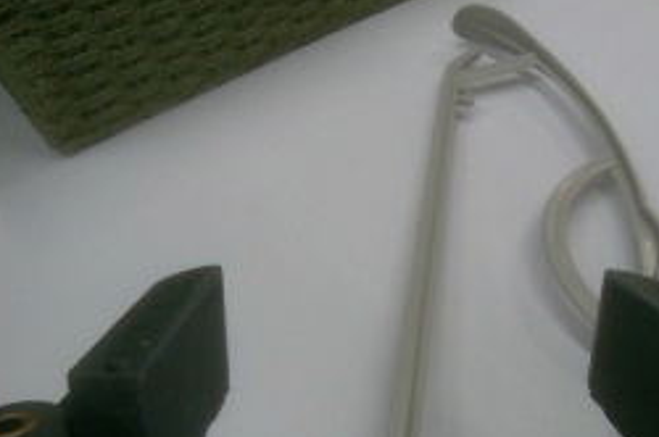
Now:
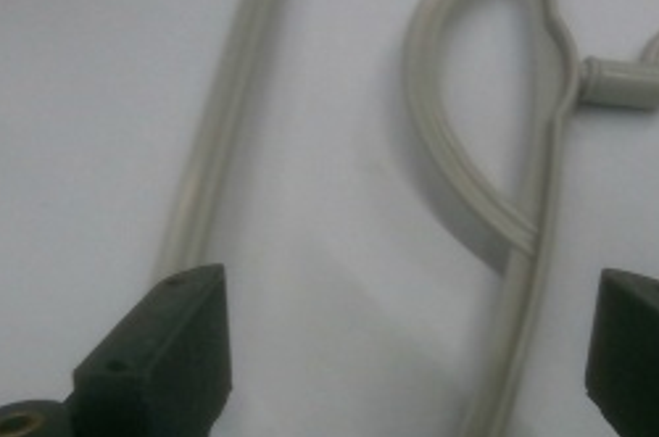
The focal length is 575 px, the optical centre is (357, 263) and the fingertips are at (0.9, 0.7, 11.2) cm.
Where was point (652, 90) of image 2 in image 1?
out of view
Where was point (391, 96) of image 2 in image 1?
[533, 259]
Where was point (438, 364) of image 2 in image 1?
out of view
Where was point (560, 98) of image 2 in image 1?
[658, 261]
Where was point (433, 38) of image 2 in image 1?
[561, 222]
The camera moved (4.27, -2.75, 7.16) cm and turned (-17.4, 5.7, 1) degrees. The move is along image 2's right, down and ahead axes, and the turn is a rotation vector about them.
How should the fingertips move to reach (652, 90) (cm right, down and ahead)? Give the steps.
Same point in image 1: out of view, so can't triangulate
Depth by eye ≈ 16.9 cm
Right of the camera = (x − centre x) × depth / focal length = (652 − 357) × 16.9 / 575 = 8.7 cm
Down from the camera = (y − centre y) × depth / focal length = (90 − 263) × 16.9 / 575 = -5.1 cm
Offset = (right, down, depth) − fingertips = (8.7, -5.1, 16.9) − (0.9, 0.7, 11.2) = (7.8, -5.8, 5.7) cm
Between the fingers? no
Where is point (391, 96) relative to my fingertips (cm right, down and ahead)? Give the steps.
Same point in image 1: (533, 259)
Lens distortion: small
Without the rotation = (533, 259) rotated by (17.4, -5.7, -1) degrees = (477, 78)
Disparity in x = 477 − 391 = 86 px
Pixels from centre = 477 − 357 = 120 px
Depth = (focal length × move right − pixels from centre × move ahead) / disparity = (575 × 4.27 − 120 × 7.16) / 86 = (2455.25 − 859.2) / 86 = 1596.05 / 86 = 18.6 cm
Right of the camera = (x − centre x) × depth / focal length = (391 − 357) × 18.6 / 575 = 1.1 cm
Down from the camera = (y − centre y) × depth / focal length = (96 − 263) × 18.6 / 575 = -5.4 cm
Offset = (right, down, depth) − fingertips = (1.1, -5.4, 18.6) − (0.9, 0.7, 11.2) = (0.2, -6.1, 7.4) cm
Between the fingers? no
